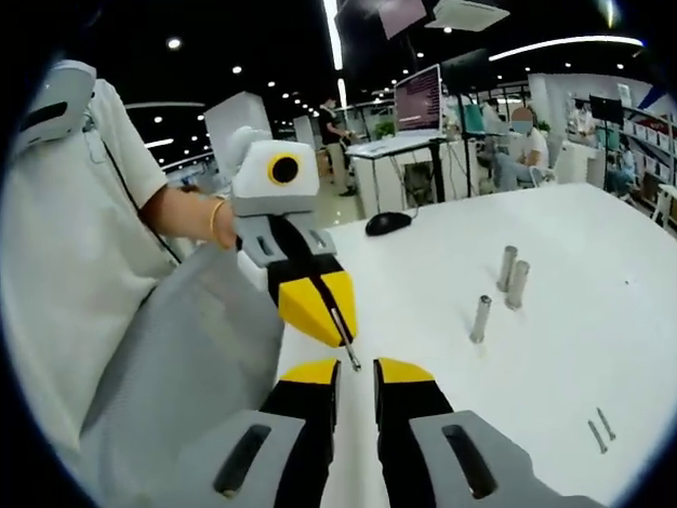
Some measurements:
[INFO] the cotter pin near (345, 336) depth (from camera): 5 inches
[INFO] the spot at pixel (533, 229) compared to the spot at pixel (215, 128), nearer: The spot at pixel (533, 229)
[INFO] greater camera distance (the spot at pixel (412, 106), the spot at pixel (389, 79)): The spot at pixel (389, 79)
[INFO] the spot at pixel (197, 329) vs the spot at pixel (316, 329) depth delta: 4 inches
